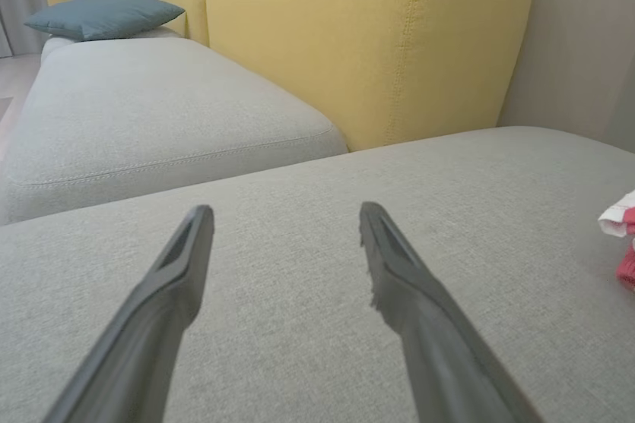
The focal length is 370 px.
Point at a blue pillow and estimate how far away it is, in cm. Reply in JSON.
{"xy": [113, 16], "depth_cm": 143.5}
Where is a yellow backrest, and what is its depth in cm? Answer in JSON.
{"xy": [366, 10], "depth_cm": 62.3}
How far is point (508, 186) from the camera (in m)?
0.386
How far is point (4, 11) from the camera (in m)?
2.853
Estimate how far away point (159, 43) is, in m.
1.298
